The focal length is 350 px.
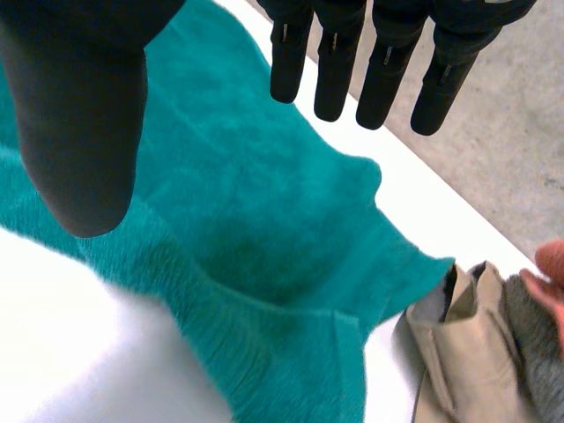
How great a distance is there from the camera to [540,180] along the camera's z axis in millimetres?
530

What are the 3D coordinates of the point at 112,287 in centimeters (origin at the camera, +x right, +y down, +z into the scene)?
(-9.6, 4.5, 19.8)

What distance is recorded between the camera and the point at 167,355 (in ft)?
0.62

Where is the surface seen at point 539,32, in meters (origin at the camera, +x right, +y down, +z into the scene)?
(0.365, -0.247, 0.482)

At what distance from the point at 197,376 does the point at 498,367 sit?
182mm

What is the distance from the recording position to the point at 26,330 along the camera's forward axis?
16.6 cm

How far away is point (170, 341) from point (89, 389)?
45 mm

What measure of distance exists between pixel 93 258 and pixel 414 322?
22.0cm

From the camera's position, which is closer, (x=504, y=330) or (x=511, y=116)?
(x=504, y=330)

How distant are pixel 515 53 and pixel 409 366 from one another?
1.602 feet

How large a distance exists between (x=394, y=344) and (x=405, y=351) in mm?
12

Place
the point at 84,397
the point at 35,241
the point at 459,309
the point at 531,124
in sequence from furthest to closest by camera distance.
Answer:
the point at 531,124 → the point at 459,309 → the point at 35,241 → the point at 84,397

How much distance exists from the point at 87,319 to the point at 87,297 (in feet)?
0.04

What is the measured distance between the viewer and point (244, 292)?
0.731ft

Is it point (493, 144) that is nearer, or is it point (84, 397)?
point (84, 397)

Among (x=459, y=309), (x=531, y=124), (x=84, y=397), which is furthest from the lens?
(x=531, y=124)

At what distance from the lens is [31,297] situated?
6.90 inches

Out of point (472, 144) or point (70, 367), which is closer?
point (70, 367)

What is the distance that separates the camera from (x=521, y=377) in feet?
0.70

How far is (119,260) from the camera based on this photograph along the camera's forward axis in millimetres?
198

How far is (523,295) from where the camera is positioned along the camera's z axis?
0.28m

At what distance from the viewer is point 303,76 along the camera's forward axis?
602 mm

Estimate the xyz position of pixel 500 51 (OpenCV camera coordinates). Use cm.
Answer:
(33.2, -23.5, 51.4)
